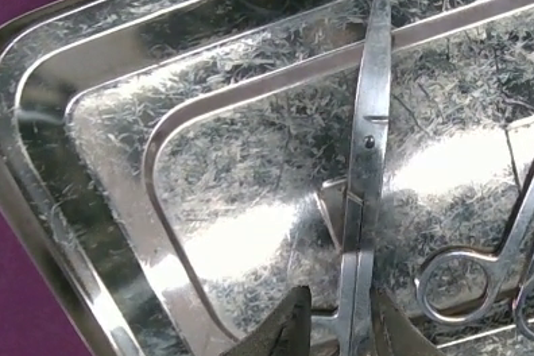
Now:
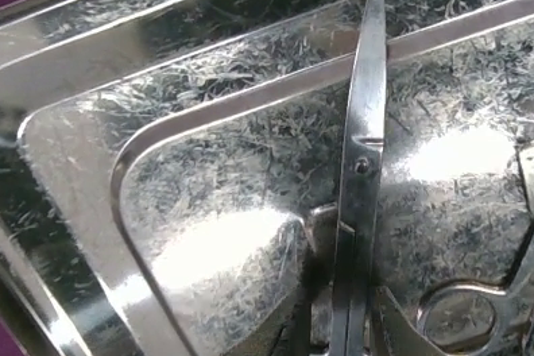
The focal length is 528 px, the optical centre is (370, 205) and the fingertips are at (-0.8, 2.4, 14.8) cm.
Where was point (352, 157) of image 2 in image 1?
[361, 134]
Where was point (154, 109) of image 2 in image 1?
[186, 91]
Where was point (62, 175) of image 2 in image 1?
[102, 151]
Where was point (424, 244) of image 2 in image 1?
[423, 214]
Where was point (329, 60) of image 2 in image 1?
[341, 47]
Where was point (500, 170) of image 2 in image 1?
[492, 147]
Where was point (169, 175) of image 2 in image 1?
[198, 150]
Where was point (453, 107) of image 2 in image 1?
[450, 89]
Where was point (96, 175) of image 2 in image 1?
[132, 151]
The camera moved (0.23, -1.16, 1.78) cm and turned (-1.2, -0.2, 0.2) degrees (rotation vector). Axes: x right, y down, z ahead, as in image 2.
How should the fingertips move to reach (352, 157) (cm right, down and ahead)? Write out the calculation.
Match in image 1: (361, 134)
Lens distortion: small
Without the rotation = (361, 134) rotated by (1.2, 0.2, -0.2) degrees = (363, 123)
Parallax in y = 123 - 157 = -34 px
Pixels from centre = 123 - 205 = -82 px
Depth = (focal length * move down - pixels from centre * move ahead) / parallax = (528 * (-1.16) - (-82) * 1.78) / (-34) = (-612.48 - (-145.96)) / (-34) = -466.52 / (-34) = 13.7 cm
Right of the camera = (x - centre x) * depth / focal length = (352 - 370) * 13.7 / 528 = -0.5 cm
Down from the camera = (y - centre y) * depth / focal length = (157 - 205) * 13.7 / 528 = -1.2 cm
From the fingertips = (right, down, depth) - fingertips = (-0.5, -1.2, 13.7) - (-0.8, 2.4, 14.8) = (0.3, -3.6, -1.1) cm
Is that point where the fingertips would close? no
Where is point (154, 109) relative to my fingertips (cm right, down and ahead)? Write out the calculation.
Match in image 1: (186, 91)
Lens distortion: small
Without the rotation = (186, 91) rotated by (1.2, 0.2, -0.2) degrees = (187, 80)
Parallax in x = 187 - 154 = 33 px
Pixels from centre = 187 - 370 = -183 px
Depth = (focal length * move right - pixels from centre * move ahead) / parallax = (528 * 0.23 - (-183) * 1.78) / 33 = (121.44 - (-325.74)) / 33 = 447.18 / 33 = 13.6 cm
Right of the camera = (x - centre x) * depth / focal length = (154 - 370) * 13.6 / 528 = -5.6 cm
Down from the camera = (y - centre y) * depth / focal length = (109 - 205) * 13.6 / 528 = -2.5 cm
From the fingertips = (right, down, depth) - fingertips = (-5.6, -2.5, 13.6) - (-0.8, 2.4, 14.8) = (-4.8, -4.9, -1.2) cm
Is that point where the fingertips would close? no
